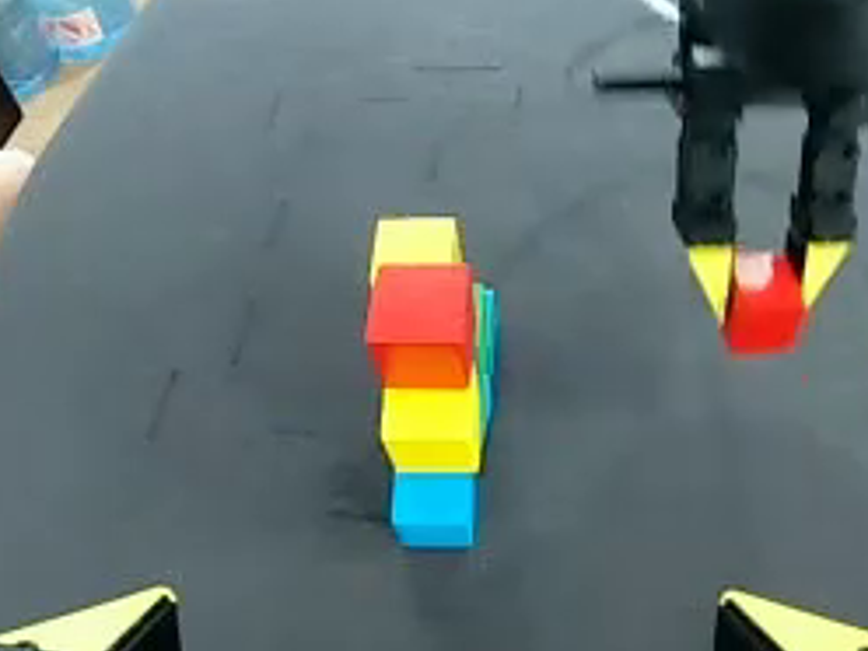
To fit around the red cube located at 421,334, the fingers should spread 3.2 cm.
